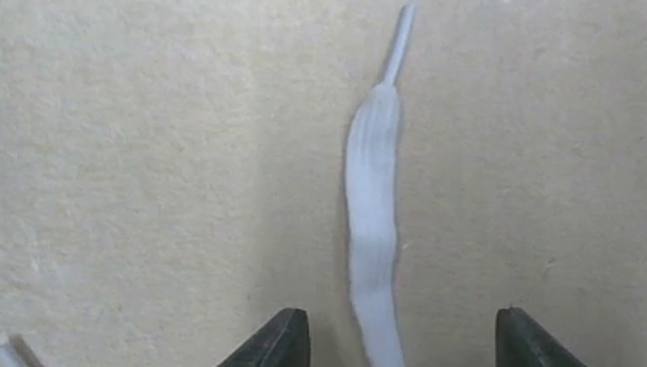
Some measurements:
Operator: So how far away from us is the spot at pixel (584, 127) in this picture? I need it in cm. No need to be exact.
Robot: 17
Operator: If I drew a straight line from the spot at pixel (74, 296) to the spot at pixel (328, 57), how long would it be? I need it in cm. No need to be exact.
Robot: 7
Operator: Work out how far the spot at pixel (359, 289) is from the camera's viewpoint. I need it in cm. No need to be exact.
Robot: 16
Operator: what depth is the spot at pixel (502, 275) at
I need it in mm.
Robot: 165
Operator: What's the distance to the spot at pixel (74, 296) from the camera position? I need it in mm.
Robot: 156
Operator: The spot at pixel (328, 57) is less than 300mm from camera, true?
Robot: Yes.
